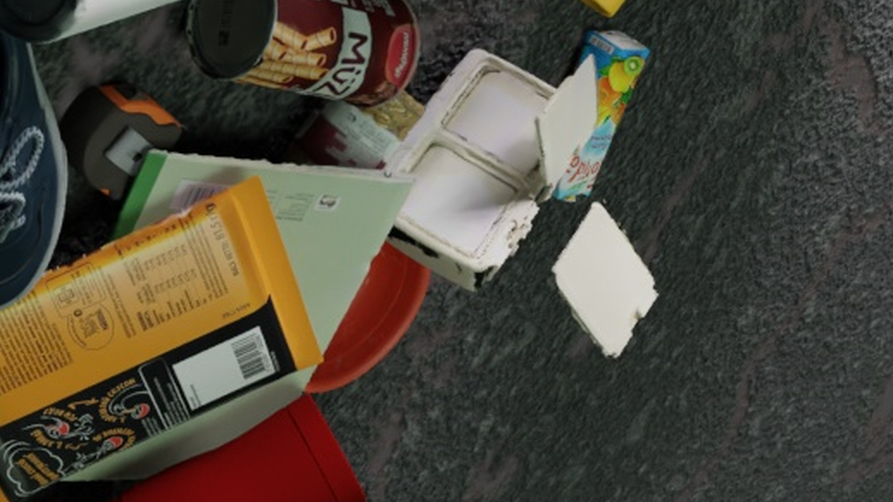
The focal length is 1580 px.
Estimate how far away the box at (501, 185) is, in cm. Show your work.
Endpoints: (593, 65), (593, 341)
Physical size ≈ 16.8 cm
Apparent size = 341 − 65 = 276 px
Depth = focal length × physical size ÷ apparent size = 1580 × 16.8 ÷ 276 = 96.2 cm
